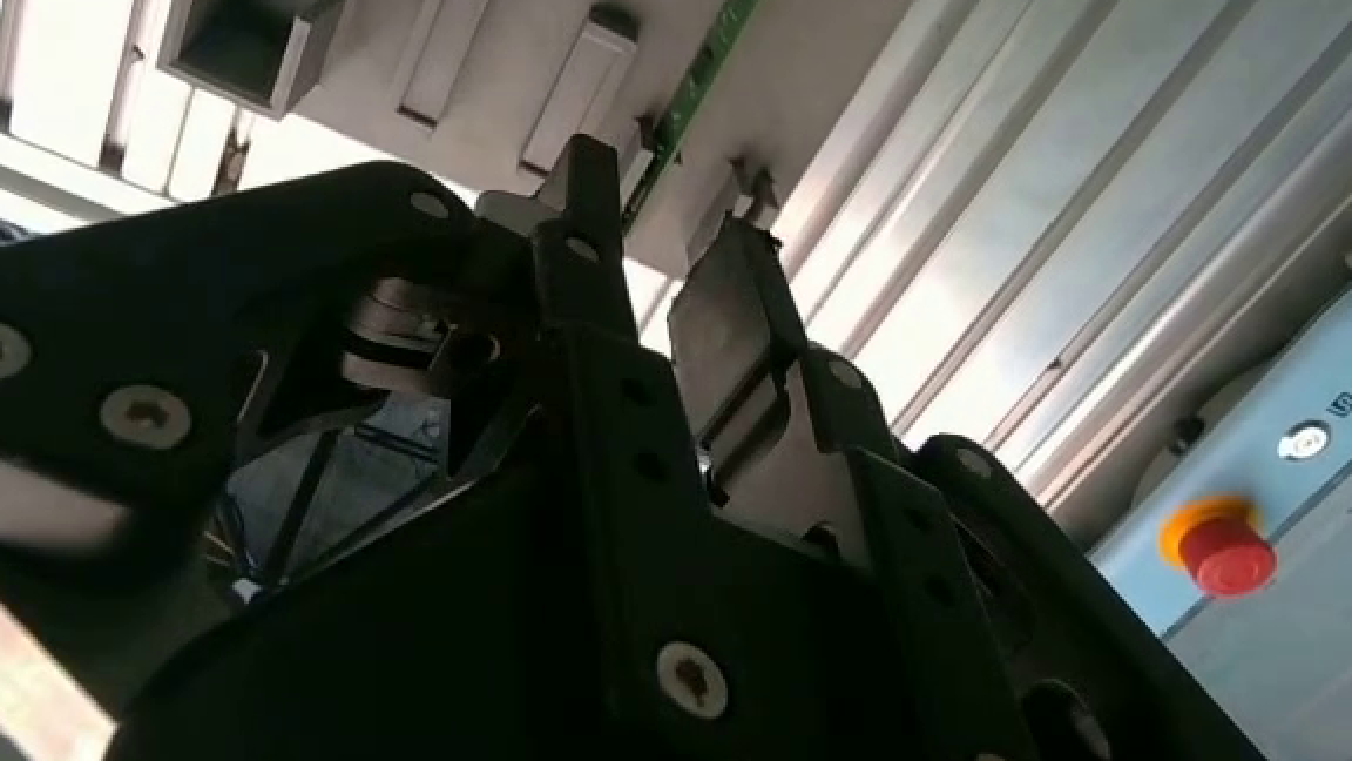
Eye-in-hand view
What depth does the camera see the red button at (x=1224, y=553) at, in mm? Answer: 332 mm
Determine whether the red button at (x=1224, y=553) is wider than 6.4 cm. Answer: no
